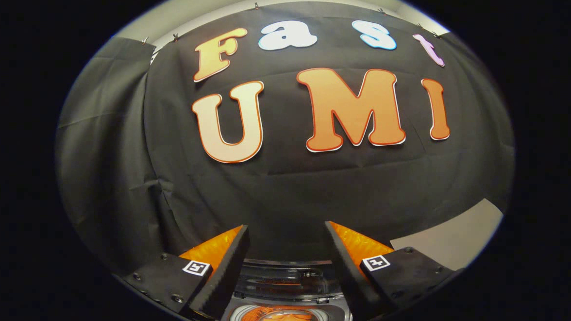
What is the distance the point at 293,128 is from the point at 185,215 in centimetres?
73.2

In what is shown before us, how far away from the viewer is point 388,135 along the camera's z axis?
44.4 centimetres

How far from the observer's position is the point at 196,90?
545mm

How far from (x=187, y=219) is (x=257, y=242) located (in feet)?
1.326

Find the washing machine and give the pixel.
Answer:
[288, 293]

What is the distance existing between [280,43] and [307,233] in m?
0.884

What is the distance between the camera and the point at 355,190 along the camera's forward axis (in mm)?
506

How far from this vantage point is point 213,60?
504 mm

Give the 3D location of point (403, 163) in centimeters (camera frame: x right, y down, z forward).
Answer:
(43.7, 1.3, 45.5)

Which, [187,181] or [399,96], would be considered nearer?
[399,96]

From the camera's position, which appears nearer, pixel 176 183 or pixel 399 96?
pixel 399 96

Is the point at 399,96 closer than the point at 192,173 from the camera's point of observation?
Yes

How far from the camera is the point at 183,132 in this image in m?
0.594

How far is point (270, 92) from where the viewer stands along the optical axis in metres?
0.494

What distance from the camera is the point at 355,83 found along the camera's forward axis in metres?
0.434

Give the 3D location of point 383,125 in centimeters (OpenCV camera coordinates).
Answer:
(33.1, -13.5, 44.1)

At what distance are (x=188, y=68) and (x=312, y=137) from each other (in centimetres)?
73.3

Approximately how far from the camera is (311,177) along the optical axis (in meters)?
0.525
